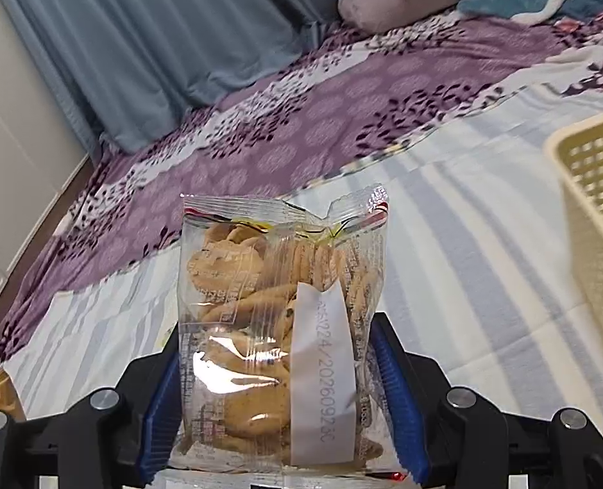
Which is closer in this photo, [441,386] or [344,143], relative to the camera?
[441,386]

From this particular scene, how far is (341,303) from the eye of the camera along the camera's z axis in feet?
0.336

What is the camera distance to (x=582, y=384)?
19.1 cm

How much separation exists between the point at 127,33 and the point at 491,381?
1517mm

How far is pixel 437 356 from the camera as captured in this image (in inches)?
10.45

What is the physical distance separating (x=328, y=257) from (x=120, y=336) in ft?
1.607

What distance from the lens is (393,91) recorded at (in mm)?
835

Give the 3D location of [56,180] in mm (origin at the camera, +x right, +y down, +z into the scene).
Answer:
(-882, -222, 1216)

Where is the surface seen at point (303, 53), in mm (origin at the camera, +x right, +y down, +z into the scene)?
(11, -699, 1332)

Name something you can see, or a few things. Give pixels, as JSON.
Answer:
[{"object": "clear cookie bag", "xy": [280, 344]}]

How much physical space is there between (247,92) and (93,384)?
114.6 cm

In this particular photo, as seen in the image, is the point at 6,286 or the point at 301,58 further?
the point at 301,58

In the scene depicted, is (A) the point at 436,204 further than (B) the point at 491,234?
Yes

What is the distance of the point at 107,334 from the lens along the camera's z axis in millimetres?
530

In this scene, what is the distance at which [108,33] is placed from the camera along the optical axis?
3.900ft

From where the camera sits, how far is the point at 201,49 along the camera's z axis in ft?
4.352

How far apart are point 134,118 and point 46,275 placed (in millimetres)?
734

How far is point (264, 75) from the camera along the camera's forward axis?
135.7 centimetres
